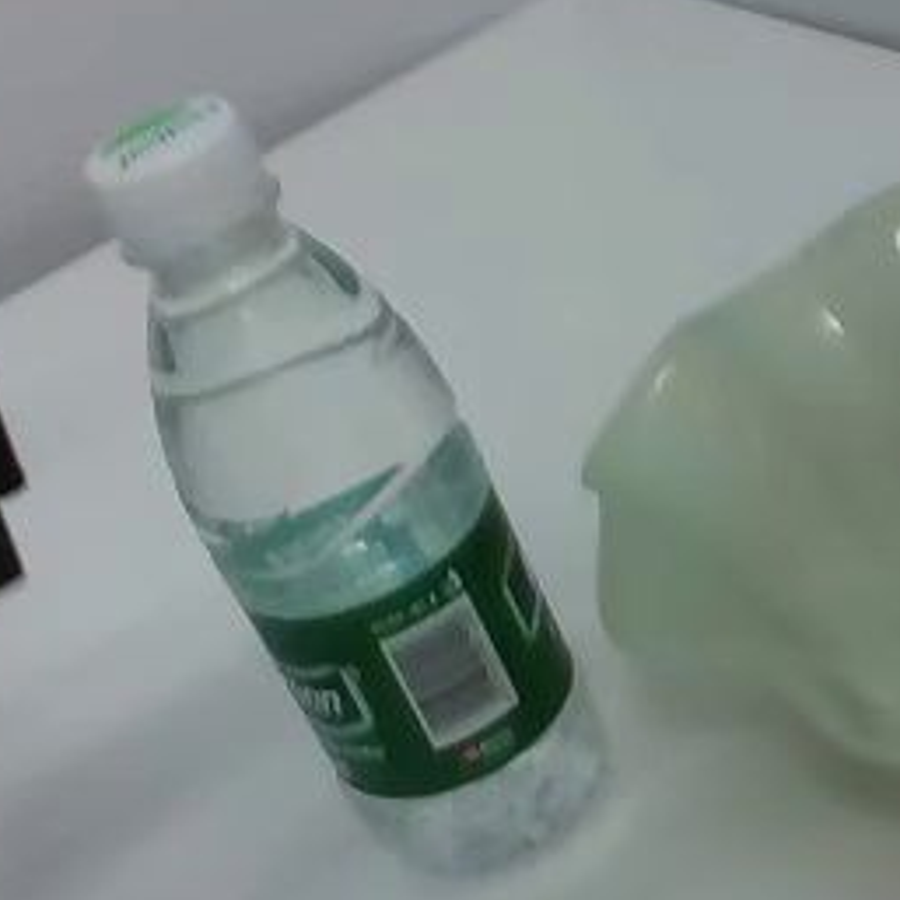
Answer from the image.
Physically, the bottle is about 17.9cm in length.
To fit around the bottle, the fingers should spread 5.8cm.
